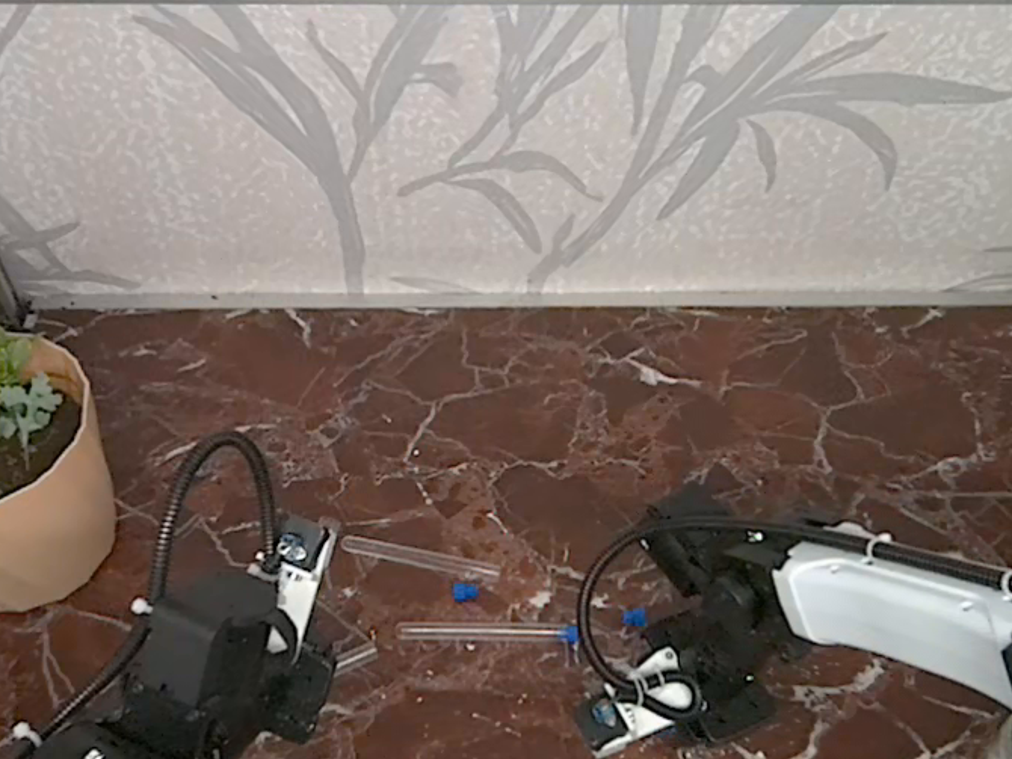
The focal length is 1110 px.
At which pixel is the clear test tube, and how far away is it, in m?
(437, 633), 0.972 m
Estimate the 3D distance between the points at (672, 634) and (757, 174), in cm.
52.8
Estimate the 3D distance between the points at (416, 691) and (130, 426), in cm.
41.9
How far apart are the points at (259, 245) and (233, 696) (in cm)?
68.2
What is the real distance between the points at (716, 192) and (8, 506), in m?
0.749
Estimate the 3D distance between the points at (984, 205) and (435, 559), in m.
0.696
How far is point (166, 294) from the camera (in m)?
1.265
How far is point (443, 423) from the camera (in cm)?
113.2
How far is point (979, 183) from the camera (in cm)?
115.7
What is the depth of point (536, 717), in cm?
92.7
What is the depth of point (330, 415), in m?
1.135
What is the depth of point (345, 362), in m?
1.187
